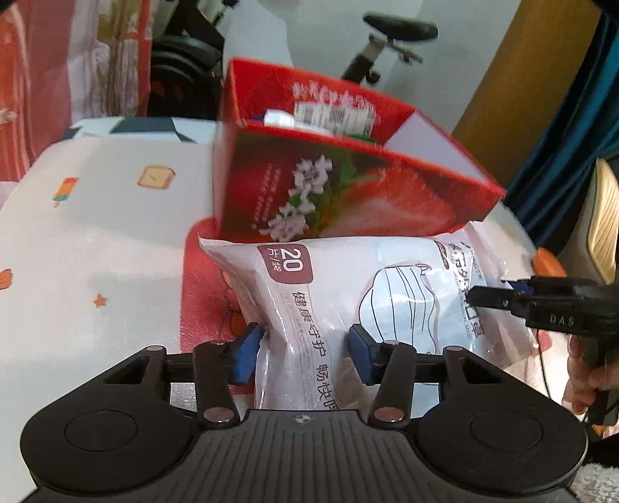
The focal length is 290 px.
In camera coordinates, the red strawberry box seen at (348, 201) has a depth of 9.3 inches.
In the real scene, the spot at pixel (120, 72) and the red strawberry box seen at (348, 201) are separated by 22.9 inches, point to point.
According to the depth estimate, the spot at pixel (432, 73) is 31.0 inches from the camera.
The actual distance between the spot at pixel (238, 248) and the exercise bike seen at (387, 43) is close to 36.6 inches.
